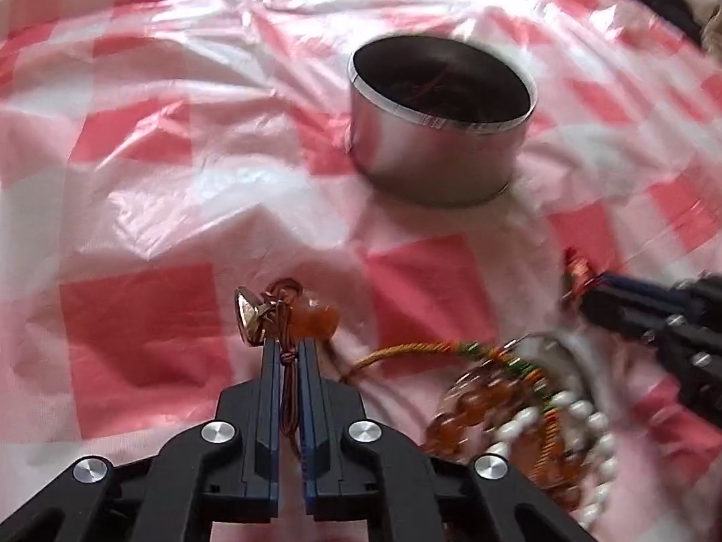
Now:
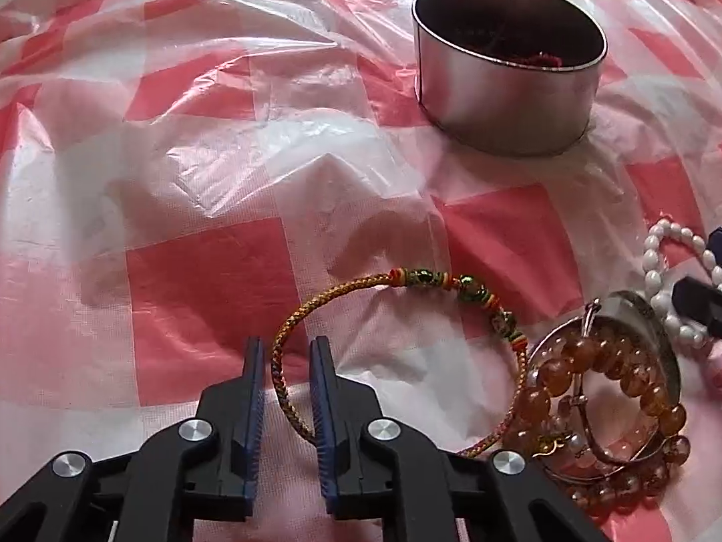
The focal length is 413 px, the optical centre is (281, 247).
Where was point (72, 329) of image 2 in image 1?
[17, 364]
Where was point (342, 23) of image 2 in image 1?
[282, 69]
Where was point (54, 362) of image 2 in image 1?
[1, 395]
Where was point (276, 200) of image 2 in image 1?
[208, 246]
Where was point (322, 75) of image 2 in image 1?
[259, 123]
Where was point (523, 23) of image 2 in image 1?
[457, 76]
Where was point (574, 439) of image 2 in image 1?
hidden
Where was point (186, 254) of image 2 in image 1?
[124, 297]
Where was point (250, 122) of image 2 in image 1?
[187, 169]
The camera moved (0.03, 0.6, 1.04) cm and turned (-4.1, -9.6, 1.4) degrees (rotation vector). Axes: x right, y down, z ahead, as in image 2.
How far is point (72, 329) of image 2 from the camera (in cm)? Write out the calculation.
Match in image 1: (17, 364)
Lens distortion: too large to triangulate
Depth ≈ 12.2 cm
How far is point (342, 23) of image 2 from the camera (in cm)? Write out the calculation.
Match in image 1: (282, 69)
Lens distortion: too large to triangulate
Depth ≈ 21.7 cm
